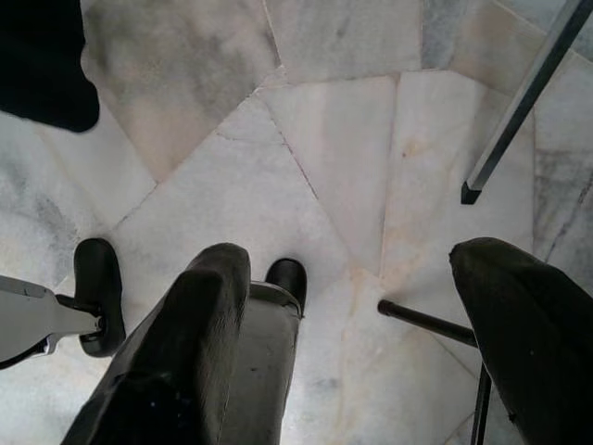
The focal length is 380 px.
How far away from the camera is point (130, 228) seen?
2.005ft

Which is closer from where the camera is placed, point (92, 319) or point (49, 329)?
point (49, 329)

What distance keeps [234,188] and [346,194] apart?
0.595 ft

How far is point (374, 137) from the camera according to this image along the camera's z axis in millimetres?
610

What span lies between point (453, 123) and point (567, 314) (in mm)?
609

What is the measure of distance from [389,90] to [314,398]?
0.521 m

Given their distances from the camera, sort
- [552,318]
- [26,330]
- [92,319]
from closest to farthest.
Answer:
[552,318], [26,330], [92,319]

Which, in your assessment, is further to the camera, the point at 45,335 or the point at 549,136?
the point at 549,136

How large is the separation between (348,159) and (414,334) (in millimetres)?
307

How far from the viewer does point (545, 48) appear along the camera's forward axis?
1.331 feet

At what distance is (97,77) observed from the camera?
608 millimetres

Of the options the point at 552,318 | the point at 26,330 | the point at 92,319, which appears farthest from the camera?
the point at 92,319

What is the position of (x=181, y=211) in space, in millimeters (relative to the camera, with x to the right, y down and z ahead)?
(-190, -8, 611)

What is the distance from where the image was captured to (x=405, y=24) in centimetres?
60.7

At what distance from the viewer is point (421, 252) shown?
613mm

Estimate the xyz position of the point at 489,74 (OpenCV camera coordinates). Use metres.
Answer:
(0.314, -0.231, 0.609)

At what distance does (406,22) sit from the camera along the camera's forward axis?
0.606 meters

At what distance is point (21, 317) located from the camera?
39.8 centimetres

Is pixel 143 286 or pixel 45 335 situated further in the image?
pixel 143 286

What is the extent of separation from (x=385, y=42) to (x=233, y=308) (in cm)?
62.8

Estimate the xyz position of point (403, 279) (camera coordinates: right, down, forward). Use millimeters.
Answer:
(174, 103, 613)

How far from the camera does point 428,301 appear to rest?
61.5 cm

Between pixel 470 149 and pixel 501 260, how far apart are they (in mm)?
592
